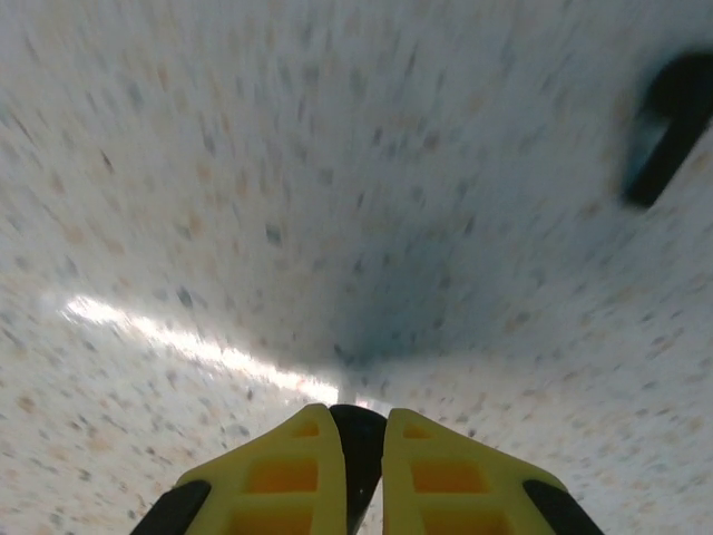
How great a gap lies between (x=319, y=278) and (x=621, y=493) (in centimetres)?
10.9

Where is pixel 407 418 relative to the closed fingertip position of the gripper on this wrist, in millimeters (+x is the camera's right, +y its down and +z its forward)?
(8, -6, -8)

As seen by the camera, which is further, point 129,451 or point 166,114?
point 129,451

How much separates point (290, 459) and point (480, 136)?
7.5cm

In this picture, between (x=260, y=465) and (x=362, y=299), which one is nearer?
(x=260, y=465)

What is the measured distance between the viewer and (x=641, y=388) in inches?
4.54

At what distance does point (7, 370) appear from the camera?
0.107 meters

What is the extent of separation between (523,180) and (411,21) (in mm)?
41

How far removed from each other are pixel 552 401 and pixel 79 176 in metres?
0.127

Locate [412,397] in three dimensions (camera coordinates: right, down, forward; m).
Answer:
(0.014, 0.033, 0.113)

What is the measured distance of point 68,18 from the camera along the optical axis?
0.085m

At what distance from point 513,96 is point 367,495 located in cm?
9.0

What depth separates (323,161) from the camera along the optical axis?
95 millimetres

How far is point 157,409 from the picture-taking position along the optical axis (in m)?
0.112

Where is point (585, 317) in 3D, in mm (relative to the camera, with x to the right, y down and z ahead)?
(57, 11, 109)

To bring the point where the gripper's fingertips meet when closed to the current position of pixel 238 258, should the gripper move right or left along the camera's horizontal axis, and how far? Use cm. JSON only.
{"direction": "left", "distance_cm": 2.9}

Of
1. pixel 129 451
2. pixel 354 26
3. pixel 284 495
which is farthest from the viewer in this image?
pixel 129 451

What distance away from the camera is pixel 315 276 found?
0.337 feet

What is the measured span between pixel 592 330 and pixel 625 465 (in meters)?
0.045

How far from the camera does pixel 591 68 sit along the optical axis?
9.1 centimetres

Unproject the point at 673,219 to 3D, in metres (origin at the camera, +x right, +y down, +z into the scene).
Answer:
(0.074, -0.012, 0.102)

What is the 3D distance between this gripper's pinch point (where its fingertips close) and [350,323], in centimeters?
2.6

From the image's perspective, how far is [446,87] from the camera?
9.2 centimetres

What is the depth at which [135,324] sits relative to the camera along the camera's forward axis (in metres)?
0.105

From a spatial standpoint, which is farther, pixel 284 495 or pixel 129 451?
pixel 129 451

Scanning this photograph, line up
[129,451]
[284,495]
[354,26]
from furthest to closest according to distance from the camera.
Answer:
[129,451] > [354,26] > [284,495]

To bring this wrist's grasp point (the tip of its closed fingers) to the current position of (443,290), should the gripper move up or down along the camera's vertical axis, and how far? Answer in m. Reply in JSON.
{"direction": "up", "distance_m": 0.030}
